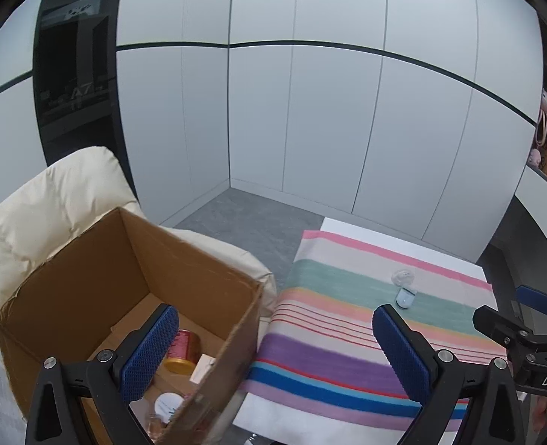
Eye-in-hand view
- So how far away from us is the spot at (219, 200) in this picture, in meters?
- 1.565 meters
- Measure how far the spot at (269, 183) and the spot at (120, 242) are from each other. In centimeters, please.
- 126.3 centimeters
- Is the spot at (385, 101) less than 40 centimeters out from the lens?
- no
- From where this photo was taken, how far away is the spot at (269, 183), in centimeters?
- 153.6 centimeters
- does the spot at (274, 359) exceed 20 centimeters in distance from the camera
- yes
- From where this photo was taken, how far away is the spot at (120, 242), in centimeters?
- 33.2 centimeters
